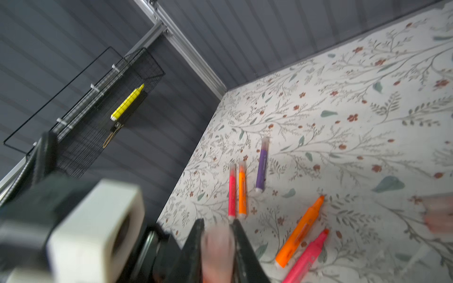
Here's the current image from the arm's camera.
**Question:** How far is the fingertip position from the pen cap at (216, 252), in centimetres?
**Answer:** 2.2 cm

